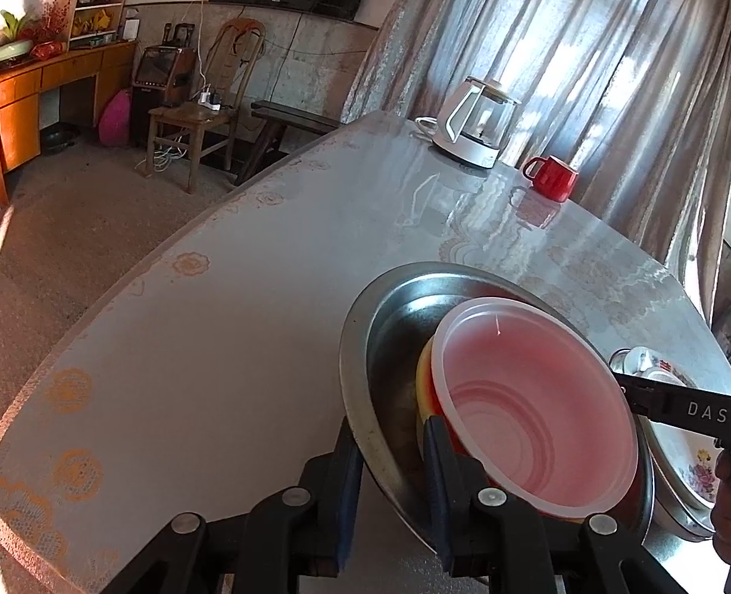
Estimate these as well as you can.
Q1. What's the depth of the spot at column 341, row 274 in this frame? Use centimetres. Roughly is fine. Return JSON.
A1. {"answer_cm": 27}

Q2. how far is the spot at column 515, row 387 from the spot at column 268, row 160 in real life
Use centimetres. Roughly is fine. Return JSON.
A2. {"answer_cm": 202}

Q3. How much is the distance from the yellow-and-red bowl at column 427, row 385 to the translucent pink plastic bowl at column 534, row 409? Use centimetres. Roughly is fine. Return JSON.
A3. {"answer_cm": 8}

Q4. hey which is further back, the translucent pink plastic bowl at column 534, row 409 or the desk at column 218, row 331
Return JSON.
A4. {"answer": "desk"}

